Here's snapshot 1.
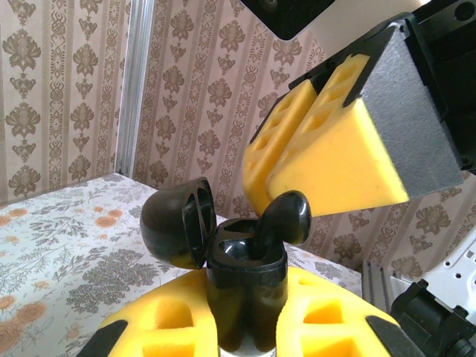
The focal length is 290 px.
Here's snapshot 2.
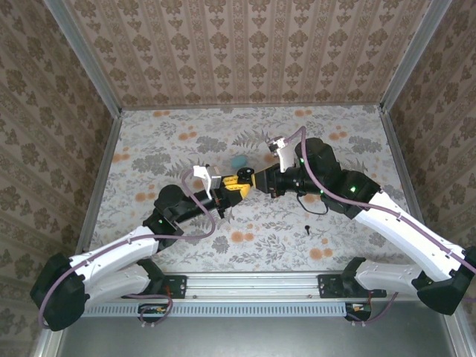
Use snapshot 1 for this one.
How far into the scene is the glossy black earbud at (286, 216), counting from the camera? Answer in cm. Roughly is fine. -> 8
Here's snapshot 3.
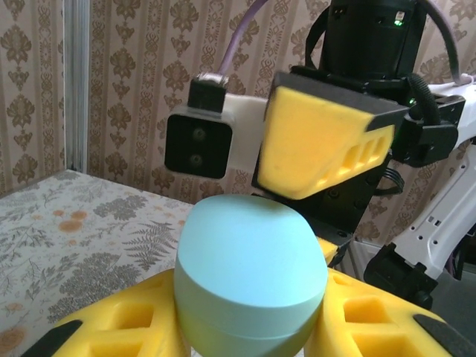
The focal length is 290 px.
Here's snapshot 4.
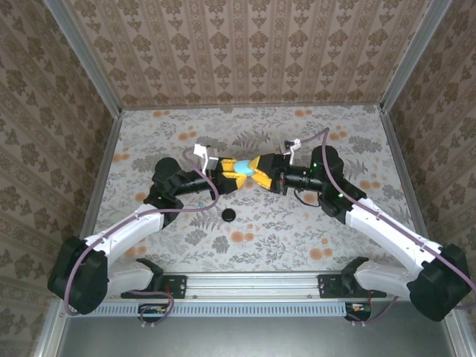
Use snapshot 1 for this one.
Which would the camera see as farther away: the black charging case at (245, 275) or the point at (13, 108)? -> point at (13, 108)
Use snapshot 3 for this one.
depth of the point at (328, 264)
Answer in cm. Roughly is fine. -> 14
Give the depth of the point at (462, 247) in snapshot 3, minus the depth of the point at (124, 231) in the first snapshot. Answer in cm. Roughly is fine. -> 9
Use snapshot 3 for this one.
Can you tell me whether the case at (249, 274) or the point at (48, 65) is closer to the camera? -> case at (249, 274)
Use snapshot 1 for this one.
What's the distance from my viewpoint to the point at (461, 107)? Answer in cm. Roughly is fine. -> 11
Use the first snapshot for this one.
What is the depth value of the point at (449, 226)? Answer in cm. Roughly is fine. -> 63
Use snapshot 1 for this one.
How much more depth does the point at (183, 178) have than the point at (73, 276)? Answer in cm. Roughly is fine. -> 39
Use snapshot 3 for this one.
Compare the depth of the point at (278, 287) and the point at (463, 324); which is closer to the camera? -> point at (278, 287)
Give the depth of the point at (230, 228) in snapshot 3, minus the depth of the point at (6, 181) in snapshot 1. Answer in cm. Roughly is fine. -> -52
